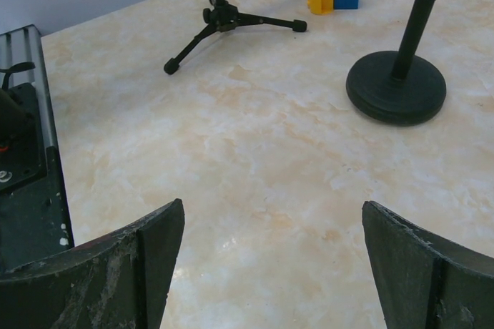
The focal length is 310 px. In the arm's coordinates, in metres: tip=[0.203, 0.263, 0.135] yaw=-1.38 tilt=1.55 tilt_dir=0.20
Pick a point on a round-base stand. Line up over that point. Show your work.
Round-base stand: at (402, 103)
Where the gripper would land: (289, 291)
Error right in the picture ≈ 0.126 m
Error up in the picture ≈ 0.182 m
Picture right, in the arm's axes = (cos(yaw), sin(yaw)) = (cos(-1.38), sin(-1.38)) = (0.190, -0.982)
Picture up, in the arm's axes = (-sin(yaw), cos(yaw)) = (0.982, 0.190)
Move = error right × picture right + error up × picture up = 0.126 × (0.190, -0.982) + 0.182 × (0.982, 0.190) = (0.203, -0.089) m
Goal = tip + move = (0.203, 0.263) + (0.203, -0.089) = (0.406, 0.174) m
Length of the move = √(0.203² + (-0.089)²) = 0.222 m
Lined up before moving (within 0.02 m)? 0.222 ≥ 0.02, so no
